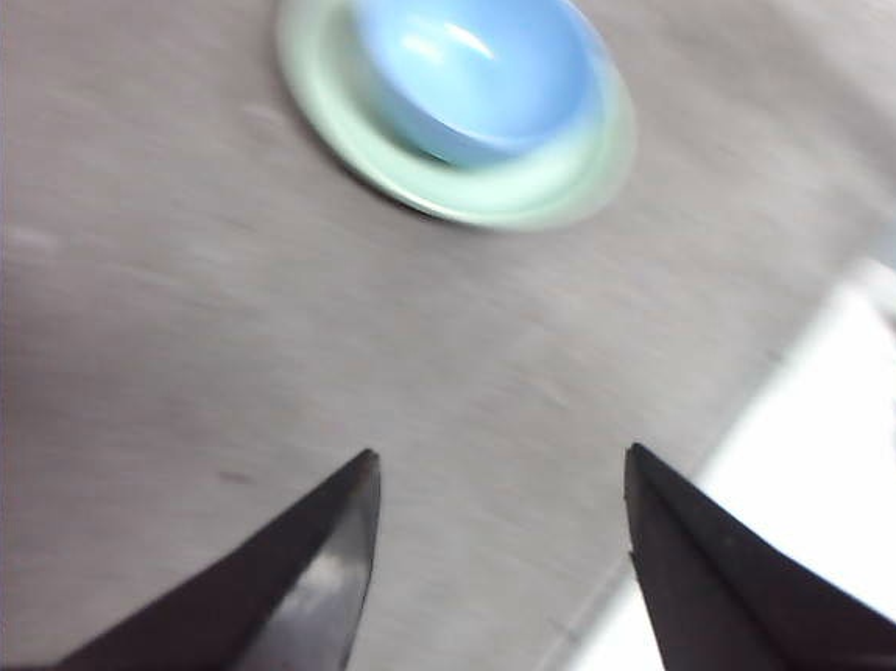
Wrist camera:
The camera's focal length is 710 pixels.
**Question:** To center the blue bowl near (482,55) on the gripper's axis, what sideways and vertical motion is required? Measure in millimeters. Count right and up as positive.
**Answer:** -16, 58

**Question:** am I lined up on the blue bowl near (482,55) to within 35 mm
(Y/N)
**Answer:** N.

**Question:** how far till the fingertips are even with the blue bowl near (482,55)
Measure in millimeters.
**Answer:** 368

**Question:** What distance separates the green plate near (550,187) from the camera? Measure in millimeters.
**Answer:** 426

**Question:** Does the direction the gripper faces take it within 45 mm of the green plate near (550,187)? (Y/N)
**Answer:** Y.

